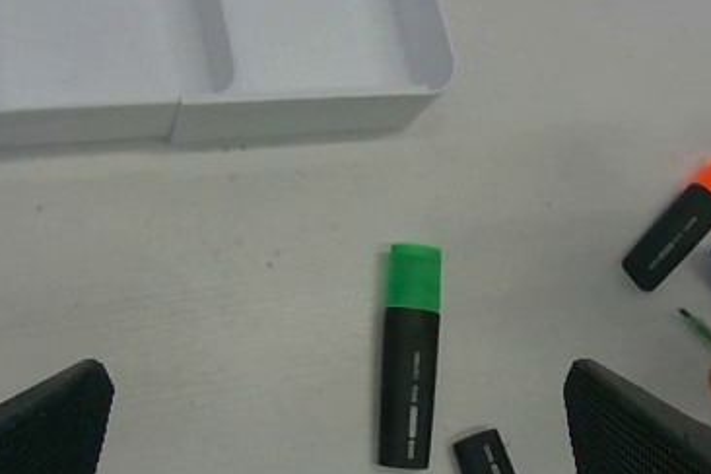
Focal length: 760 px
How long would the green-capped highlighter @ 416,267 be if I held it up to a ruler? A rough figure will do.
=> ~10 cm
